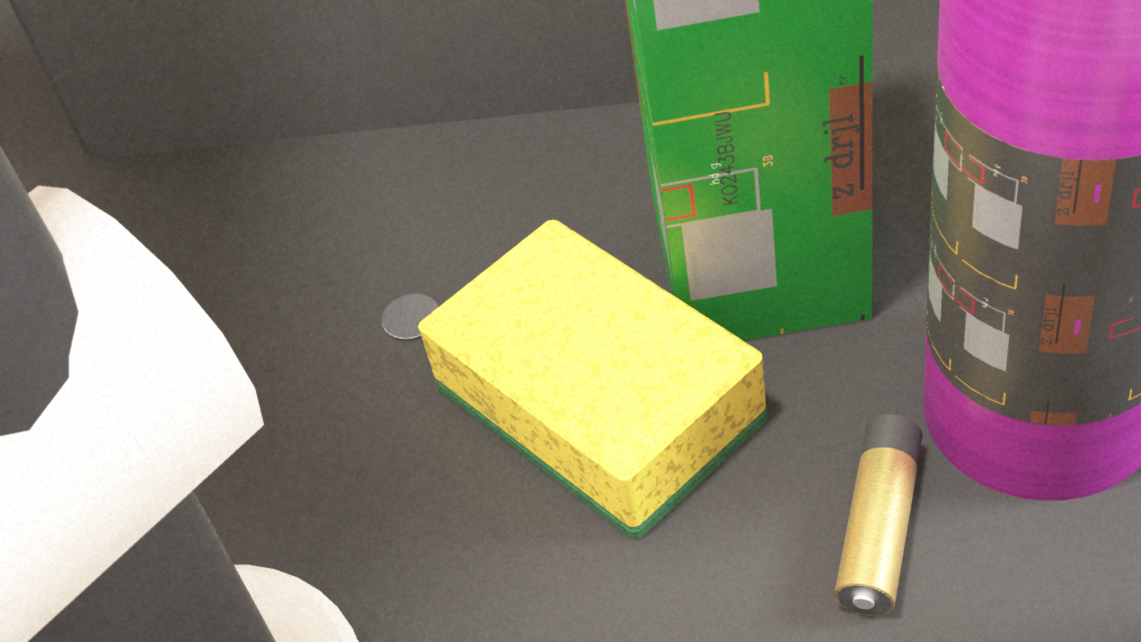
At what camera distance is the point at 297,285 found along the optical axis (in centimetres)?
62.5

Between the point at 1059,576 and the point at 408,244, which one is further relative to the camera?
the point at 408,244

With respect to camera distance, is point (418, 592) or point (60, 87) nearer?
point (418, 592)

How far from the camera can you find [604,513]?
0.531 meters

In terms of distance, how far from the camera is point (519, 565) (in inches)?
20.78

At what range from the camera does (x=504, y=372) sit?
21.07 inches

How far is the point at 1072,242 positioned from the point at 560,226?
0.202 meters

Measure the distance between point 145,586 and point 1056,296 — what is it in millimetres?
251

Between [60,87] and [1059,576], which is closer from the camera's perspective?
[1059,576]

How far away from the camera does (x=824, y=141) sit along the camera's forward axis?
0.508m

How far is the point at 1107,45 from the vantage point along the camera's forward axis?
0.377 meters

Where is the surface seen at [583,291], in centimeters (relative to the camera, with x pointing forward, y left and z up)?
(55.4, -0.4, 1.0)

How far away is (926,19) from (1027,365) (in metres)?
0.250

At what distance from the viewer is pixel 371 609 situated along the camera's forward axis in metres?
0.525

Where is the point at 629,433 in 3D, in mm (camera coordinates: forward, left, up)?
(511, -19, -36)

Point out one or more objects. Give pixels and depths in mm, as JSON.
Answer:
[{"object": "battery", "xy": [879, 515], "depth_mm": 500}]

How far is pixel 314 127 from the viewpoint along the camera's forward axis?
67.8 cm

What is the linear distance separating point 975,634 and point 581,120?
0.904 ft
